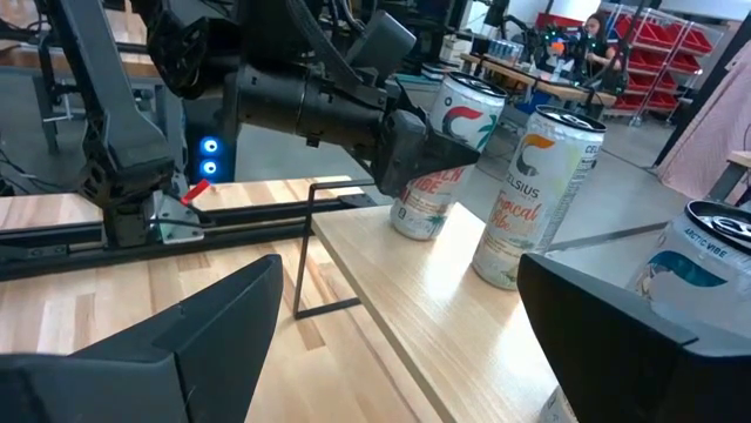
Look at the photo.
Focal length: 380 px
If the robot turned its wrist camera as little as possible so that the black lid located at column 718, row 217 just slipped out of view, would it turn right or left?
Left
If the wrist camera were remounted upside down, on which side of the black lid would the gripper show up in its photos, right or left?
Right
